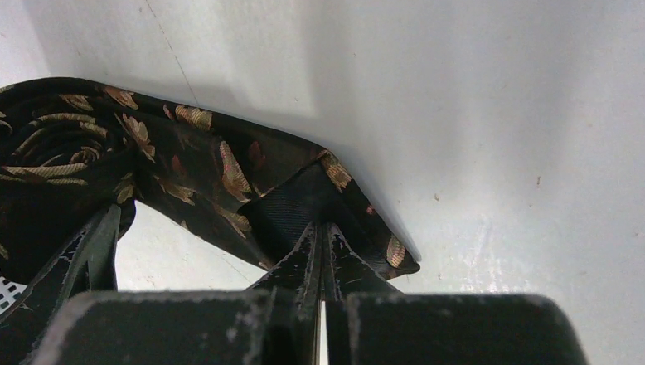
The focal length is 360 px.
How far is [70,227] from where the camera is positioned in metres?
0.158

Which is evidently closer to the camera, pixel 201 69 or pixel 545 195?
pixel 545 195

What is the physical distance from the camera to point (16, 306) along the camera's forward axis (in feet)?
0.397

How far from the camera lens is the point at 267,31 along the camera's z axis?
12.6 cm

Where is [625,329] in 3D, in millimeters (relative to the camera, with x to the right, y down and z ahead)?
(96, 46, 110)

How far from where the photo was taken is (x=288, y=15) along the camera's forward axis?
11.9 centimetres

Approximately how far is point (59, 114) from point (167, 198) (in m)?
0.069

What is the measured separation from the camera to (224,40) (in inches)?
5.37

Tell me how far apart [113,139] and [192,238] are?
0.226 ft

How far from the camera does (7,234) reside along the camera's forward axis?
0.147 meters

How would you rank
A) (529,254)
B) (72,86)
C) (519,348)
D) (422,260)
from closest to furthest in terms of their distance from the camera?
1. (519,348)
2. (529,254)
3. (422,260)
4. (72,86)

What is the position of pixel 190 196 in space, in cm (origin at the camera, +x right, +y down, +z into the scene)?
(-6.4, 0.7, 17.3)

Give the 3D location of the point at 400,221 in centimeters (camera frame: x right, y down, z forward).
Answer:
(2.9, 1.5, 13.4)

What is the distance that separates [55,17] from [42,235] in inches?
4.36

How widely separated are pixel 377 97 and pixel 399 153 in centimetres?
2.0

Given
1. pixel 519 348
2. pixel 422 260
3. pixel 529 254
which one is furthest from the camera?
pixel 422 260

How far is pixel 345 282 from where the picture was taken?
0.276 ft

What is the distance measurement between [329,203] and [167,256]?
14.8 centimetres

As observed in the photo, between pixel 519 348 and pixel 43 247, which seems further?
pixel 43 247

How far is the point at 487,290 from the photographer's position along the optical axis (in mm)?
128

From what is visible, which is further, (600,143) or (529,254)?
(529,254)

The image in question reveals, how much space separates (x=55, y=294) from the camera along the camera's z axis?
128 millimetres

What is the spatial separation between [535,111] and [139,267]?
269mm
